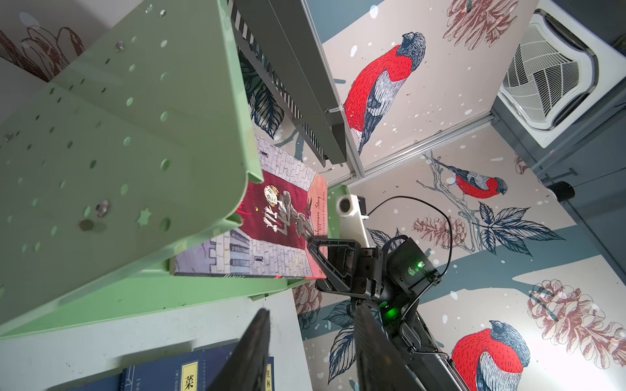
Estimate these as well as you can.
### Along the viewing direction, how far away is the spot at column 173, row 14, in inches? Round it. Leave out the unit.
6

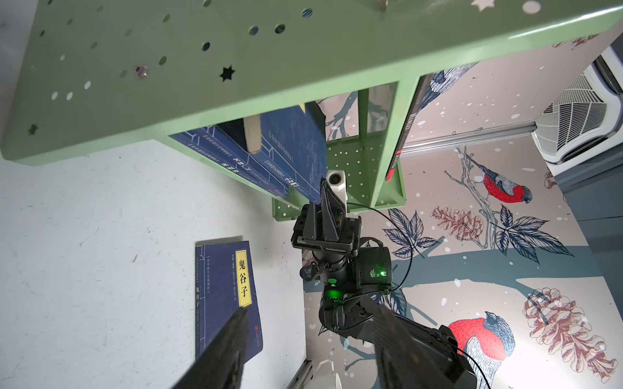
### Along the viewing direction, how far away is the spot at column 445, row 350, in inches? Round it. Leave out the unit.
15

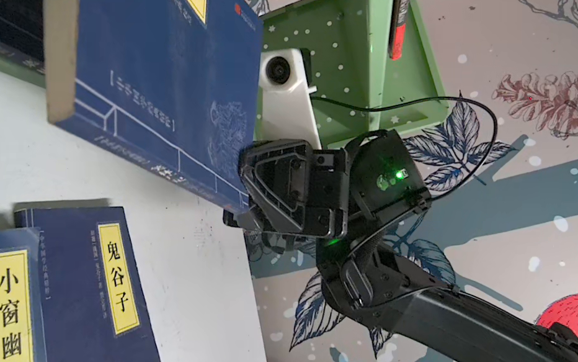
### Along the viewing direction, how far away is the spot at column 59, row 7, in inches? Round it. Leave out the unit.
4

